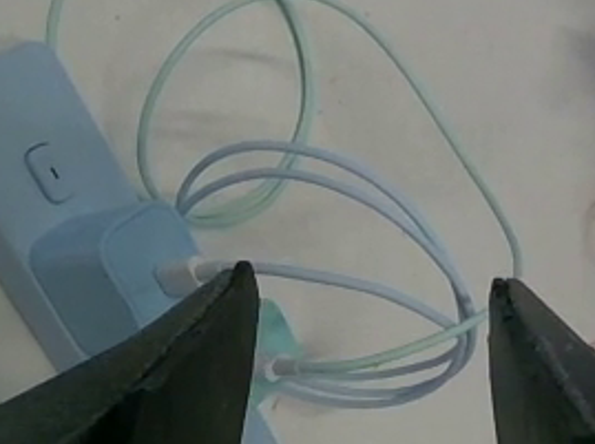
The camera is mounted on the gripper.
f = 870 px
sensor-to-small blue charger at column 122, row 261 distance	9.4 inches
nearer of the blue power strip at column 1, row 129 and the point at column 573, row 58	The blue power strip at column 1, row 129
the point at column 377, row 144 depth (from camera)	15.9 inches
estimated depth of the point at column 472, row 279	17.4 inches
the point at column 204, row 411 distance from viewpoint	4.6 inches
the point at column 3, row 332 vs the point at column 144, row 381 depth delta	7.5 inches
